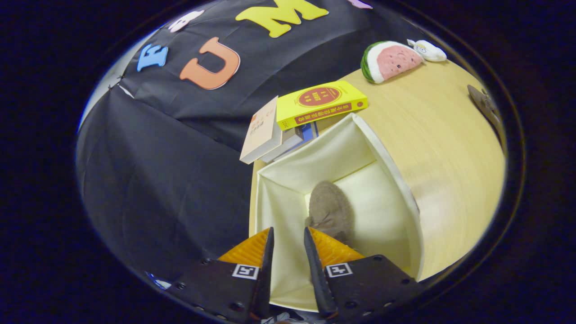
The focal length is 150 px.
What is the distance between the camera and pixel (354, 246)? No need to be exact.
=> Approx. 199 mm.
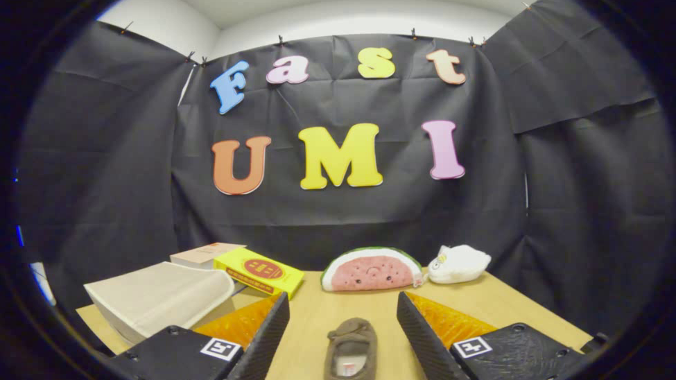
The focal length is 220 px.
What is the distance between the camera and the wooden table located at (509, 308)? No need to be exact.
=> Approx. 328 mm.
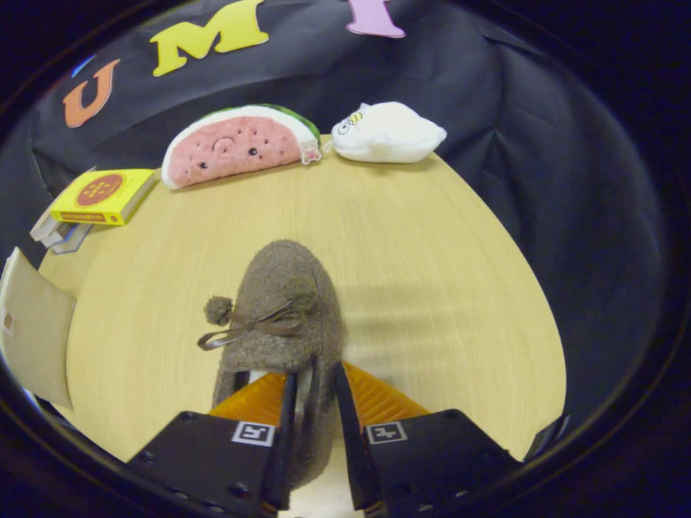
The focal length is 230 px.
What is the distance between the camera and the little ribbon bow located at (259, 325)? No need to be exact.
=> Approx. 119 mm.
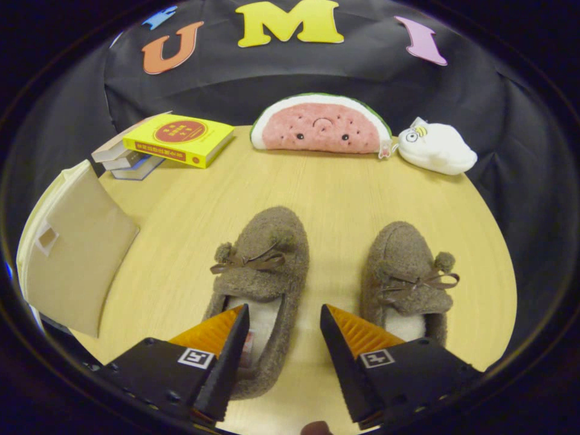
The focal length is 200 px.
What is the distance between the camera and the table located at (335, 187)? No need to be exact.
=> Approx. 325 mm.
